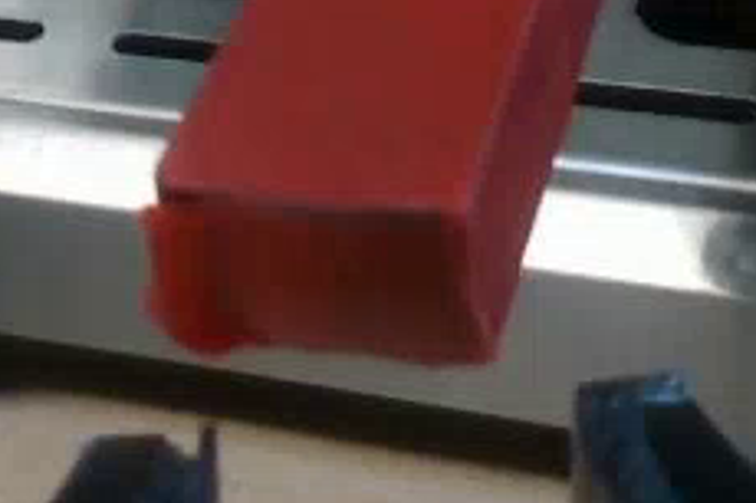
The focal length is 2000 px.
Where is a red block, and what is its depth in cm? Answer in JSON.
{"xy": [353, 172], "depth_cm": 12.3}
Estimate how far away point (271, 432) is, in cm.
31.4
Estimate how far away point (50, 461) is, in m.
0.32
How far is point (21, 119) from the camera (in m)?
0.29
